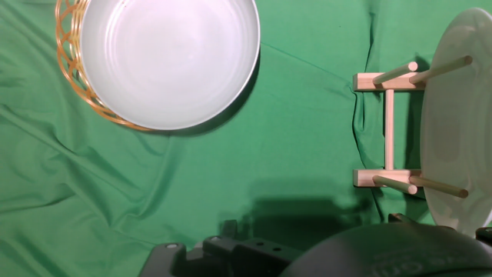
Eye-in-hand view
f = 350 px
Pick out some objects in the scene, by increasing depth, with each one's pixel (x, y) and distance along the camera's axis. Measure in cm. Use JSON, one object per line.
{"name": "white plate", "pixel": [456, 141], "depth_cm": 32.9}
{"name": "golden wicker basket", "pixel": [68, 48], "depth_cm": 39.7}
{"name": "white plate", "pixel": [164, 65], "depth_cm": 40.2}

